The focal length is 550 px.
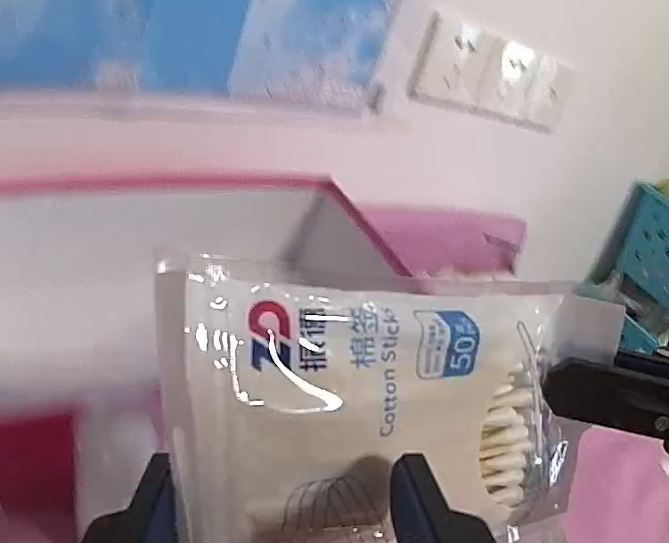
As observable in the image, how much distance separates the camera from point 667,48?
66.2 cm

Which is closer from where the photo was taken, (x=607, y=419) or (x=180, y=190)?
(x=607, y=419)

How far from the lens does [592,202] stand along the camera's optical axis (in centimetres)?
78.8

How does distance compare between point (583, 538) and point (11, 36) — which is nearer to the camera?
point (11, 36)

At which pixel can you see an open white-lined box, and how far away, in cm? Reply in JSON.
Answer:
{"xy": [23, 271], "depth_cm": 33.6}

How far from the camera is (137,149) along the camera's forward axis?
0.394 meters

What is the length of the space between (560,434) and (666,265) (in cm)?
83.4

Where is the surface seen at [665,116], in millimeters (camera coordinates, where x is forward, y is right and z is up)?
(763, 548, 269)

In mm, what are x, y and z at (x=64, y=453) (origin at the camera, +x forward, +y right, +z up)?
(227, -128, -85)

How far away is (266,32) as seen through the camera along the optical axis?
39.1 centimetres

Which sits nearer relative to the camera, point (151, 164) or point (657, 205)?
point (151, 164)

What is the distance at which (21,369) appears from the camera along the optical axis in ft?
0.958

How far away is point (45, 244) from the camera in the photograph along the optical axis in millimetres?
335

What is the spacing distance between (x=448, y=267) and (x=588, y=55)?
0.321m

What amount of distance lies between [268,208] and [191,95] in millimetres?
108

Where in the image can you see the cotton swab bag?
[308, 396]

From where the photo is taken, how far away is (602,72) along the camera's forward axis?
619 millimetres

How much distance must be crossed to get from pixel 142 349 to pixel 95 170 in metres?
0.146

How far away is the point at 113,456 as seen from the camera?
0.183m
